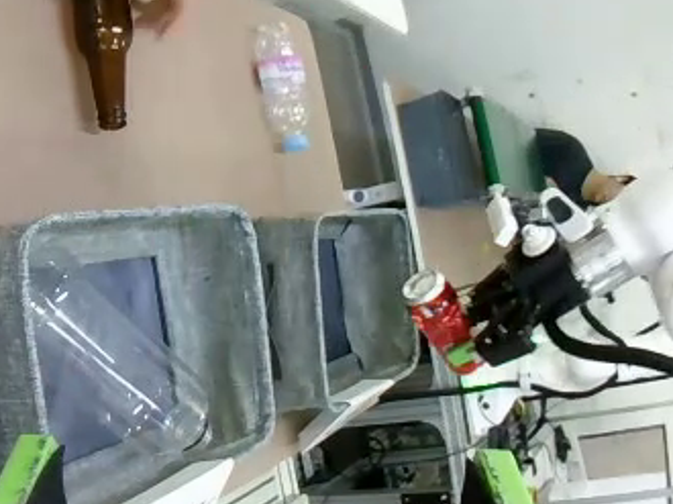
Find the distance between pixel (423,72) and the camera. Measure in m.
3.388
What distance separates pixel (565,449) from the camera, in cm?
271.8
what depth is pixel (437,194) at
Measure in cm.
200.9
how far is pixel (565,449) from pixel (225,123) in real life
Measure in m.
2.314
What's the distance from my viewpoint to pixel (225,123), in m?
0.855
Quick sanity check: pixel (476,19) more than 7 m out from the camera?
no
